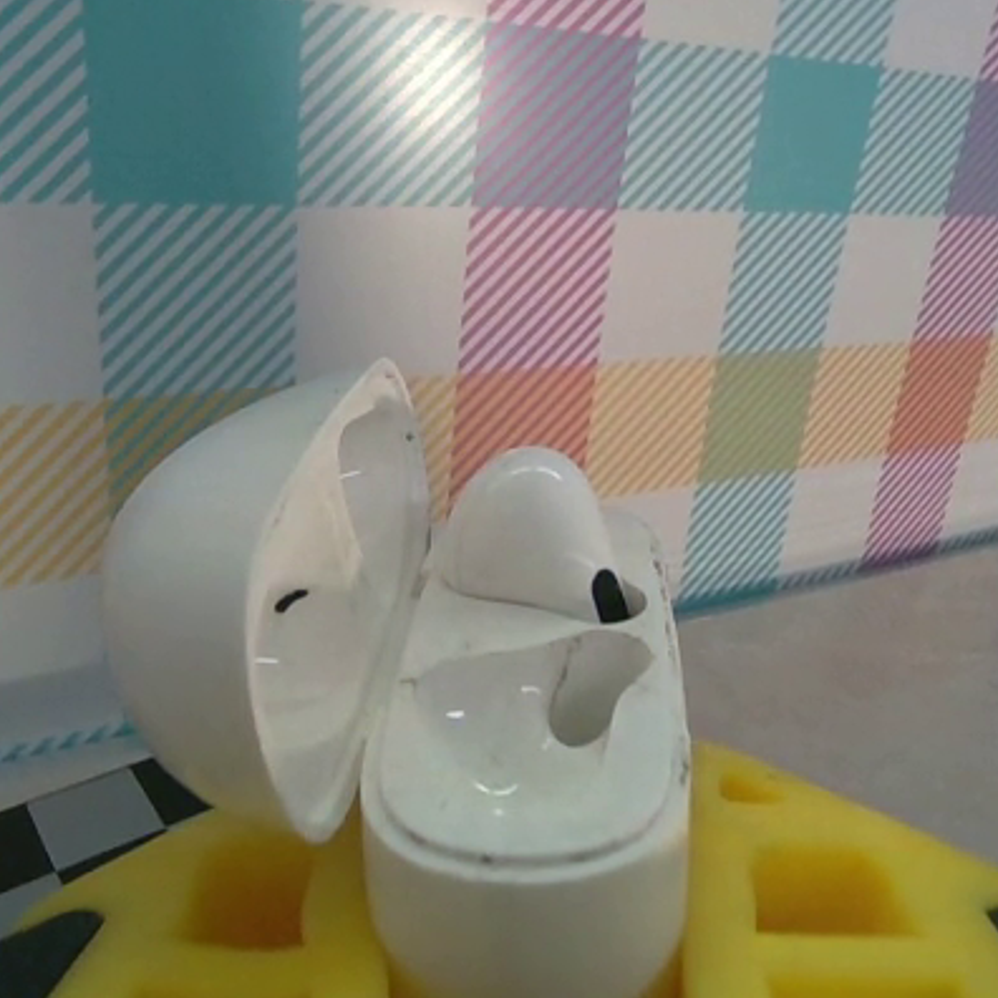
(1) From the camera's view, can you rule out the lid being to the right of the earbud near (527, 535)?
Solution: Yes
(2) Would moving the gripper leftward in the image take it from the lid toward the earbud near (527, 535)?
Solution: No
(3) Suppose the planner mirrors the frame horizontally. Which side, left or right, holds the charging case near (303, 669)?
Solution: Right
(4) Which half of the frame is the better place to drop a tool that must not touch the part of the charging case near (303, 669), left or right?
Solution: Right
